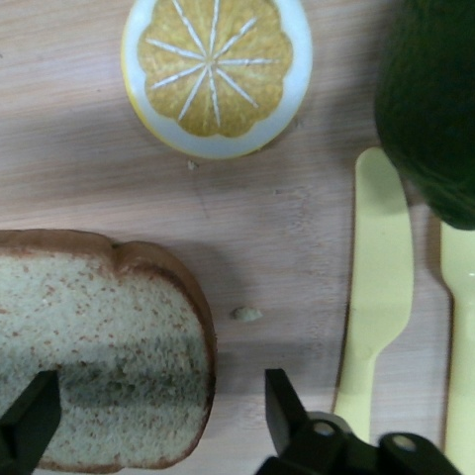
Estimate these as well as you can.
Give the horizontal offset in the image from the fingertips to the dark green fruit seen at (443,104).
Right 62 millimetres
I'd like the distance from the camera to the dark green fruit seen at (443,104).
76 millimetres
